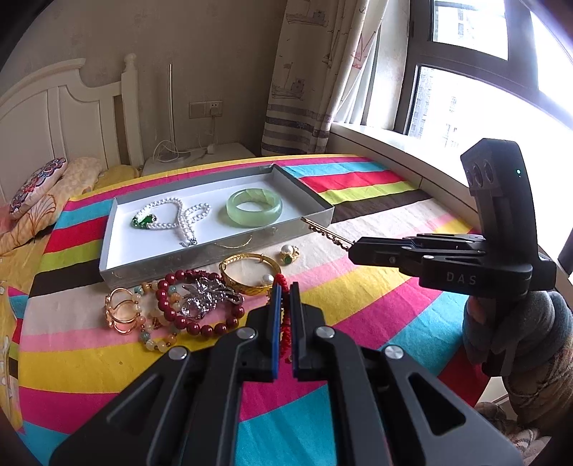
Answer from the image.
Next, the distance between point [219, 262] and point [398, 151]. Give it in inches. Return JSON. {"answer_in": 22}
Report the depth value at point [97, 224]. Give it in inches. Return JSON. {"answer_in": 10}
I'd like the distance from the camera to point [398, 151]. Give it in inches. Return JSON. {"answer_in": 21}
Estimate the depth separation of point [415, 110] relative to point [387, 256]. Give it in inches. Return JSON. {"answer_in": 25}
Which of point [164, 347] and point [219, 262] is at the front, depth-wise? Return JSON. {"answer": "point [164, 347]"}
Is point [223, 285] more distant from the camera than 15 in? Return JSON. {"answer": false}
